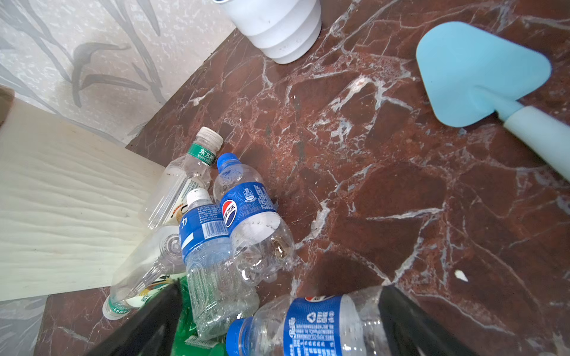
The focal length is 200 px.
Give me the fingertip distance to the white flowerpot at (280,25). 27.7 cm
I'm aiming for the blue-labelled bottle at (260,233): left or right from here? left
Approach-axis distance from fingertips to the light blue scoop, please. 12.5 cm
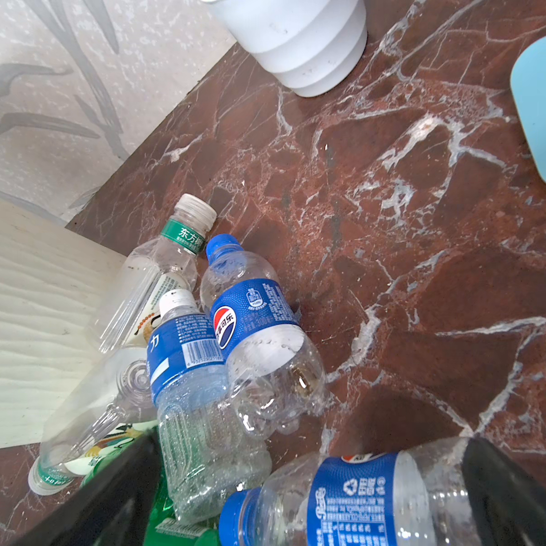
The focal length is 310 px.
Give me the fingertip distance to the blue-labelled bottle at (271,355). 9.0 cm
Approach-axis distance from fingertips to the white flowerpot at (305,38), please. 24.2 cm
